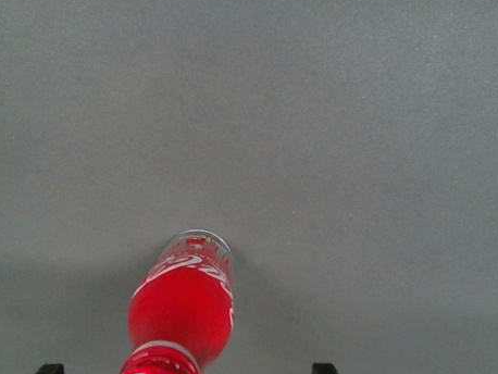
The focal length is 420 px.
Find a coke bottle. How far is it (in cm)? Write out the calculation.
Position in the image: (179, 311)
Edge pixels: (129, 322), (221, 351)
Size in pixels = √((221 - 129)² + (351 - 322)²) = 96 px
True size ≈ 4.1 cm
Distance from the camera = focal length × true size / size in pixels = 420 × 4.1 / 96 = 17.9 cm
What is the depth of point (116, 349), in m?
0.324
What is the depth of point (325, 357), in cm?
32.2
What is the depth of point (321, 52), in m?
0.283
